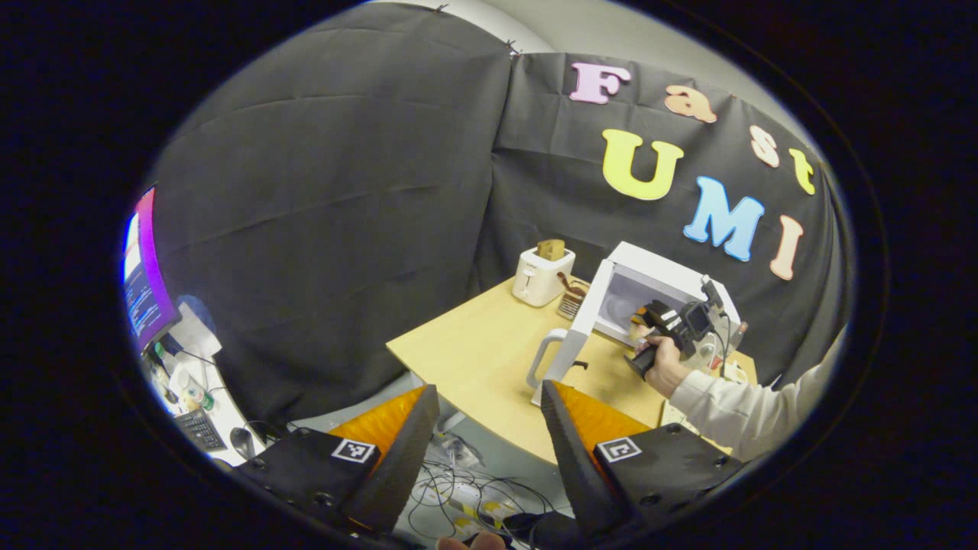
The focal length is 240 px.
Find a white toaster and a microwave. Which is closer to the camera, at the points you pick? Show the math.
White toaster: pixel (542, 275), depth ≈ 75.8 cm
Microwave: pixel (649, 286), depth ≈ 54.2 cm
Depths: 54.2 < 75.8
Closer to the camera: microwave
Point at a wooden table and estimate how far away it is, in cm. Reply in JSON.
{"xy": [474, 351], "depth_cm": 59.3}
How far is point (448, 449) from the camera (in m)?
0.854
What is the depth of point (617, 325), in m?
0.699
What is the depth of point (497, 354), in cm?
59.7
